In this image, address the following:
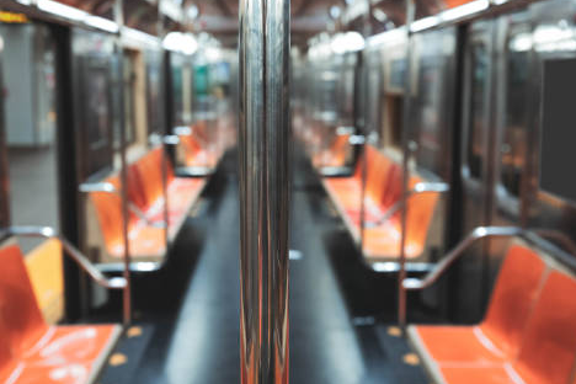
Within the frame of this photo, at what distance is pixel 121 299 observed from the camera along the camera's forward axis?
4857 mm

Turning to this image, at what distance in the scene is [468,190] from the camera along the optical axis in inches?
169

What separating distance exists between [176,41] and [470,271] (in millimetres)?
4448

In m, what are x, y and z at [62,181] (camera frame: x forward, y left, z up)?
(4.15, 1.49, 0.07)

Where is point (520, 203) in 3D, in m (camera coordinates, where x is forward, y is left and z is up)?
(3.47, -1.25, -0.06)

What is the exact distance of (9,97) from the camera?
46.3 feet

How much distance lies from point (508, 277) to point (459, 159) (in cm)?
140

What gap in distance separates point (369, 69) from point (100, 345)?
17.1 ft

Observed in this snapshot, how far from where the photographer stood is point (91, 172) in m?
4.55

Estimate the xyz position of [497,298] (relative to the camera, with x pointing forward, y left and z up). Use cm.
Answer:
(323, -105, -53)

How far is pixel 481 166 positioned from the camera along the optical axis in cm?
405

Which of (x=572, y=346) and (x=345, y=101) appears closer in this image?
(x=572, y=346)

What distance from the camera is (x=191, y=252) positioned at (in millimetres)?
6412

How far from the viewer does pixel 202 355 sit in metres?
4.00

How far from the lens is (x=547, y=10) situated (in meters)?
3.07

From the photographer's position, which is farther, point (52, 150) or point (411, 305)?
point (52, 150)

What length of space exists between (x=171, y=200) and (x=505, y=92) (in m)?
4.05

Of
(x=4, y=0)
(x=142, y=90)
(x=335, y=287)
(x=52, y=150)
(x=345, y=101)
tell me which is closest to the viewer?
(x=4, y=0)

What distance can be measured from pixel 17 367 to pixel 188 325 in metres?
1.76

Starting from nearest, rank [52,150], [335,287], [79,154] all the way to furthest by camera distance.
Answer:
1. [79,154]
2. [335,287]
3. [52,150]

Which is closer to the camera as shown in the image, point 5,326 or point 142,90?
point 5,326

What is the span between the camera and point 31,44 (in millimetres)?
13900

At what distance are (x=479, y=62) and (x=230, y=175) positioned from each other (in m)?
7.84
